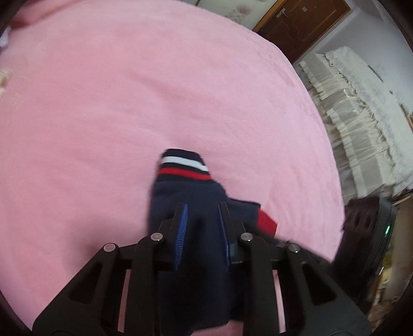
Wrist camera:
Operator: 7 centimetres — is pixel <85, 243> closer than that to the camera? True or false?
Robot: false
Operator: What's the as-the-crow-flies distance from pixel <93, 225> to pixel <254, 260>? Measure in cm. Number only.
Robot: 18
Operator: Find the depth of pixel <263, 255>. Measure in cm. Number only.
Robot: 6
